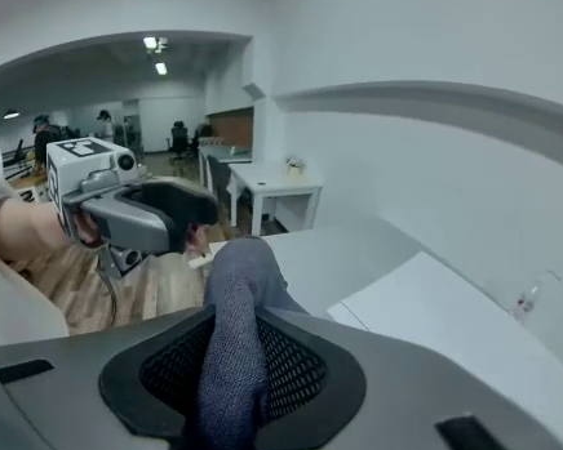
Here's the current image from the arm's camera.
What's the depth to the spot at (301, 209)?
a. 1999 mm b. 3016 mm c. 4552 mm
a
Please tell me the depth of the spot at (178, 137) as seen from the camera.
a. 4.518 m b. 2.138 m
a
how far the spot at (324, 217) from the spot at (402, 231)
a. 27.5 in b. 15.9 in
a
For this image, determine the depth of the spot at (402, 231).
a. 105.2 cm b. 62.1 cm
a
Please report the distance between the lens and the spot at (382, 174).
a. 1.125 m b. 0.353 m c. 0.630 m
a
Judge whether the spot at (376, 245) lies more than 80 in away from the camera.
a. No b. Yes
a
